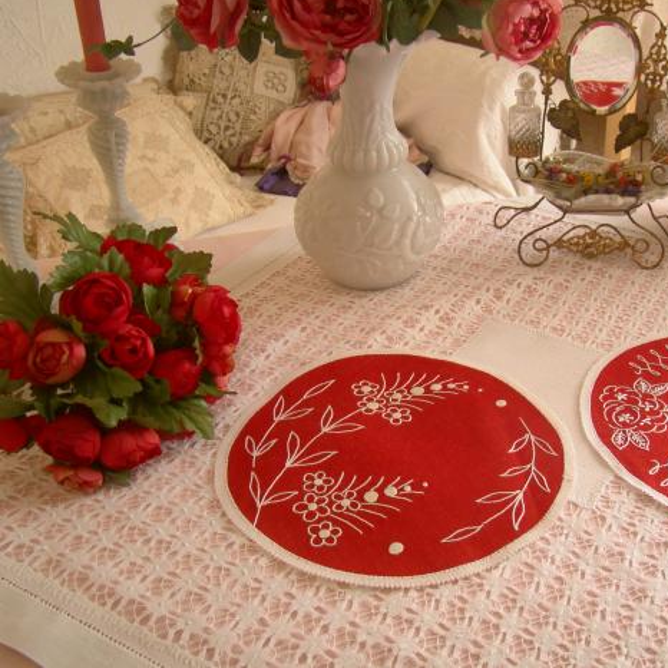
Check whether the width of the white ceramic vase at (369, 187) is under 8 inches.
Yes.
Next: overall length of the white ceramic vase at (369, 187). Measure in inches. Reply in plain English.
Physically, the white ceramic vase at (369, 187) is about 7.8 inches in length.
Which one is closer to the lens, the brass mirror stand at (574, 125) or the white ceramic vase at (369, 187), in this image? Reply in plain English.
Of the brass mirror stand at (574, 125) and the white ceramic vase at (369, 187), the shallower in depth is the white ceramic vase.
